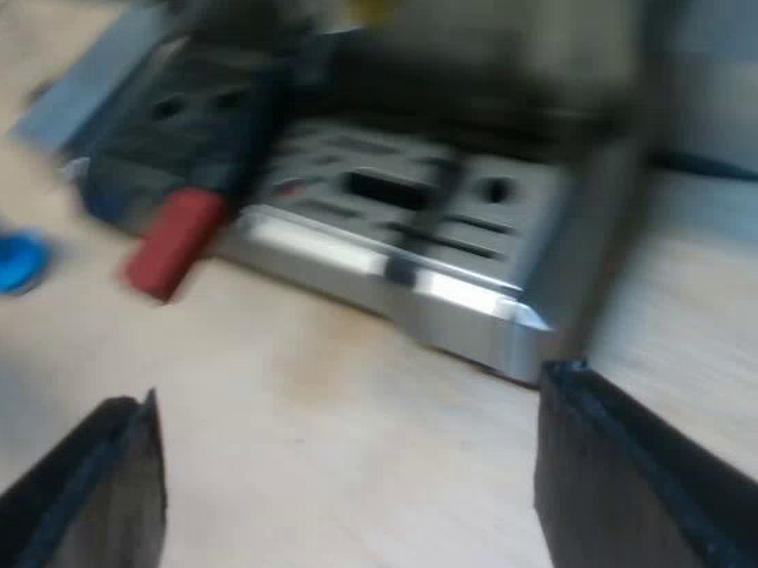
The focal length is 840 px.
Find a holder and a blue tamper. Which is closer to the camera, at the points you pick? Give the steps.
Holder: at (462, 219), depth ~ 41.7 cm
Blue tamper: at (0, 254), depth ~ 53.3 cm
Depths: 41.7 < 53.3
Answer: holder
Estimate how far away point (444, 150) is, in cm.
44.9
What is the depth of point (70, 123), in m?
0.555
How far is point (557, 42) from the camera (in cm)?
41.5
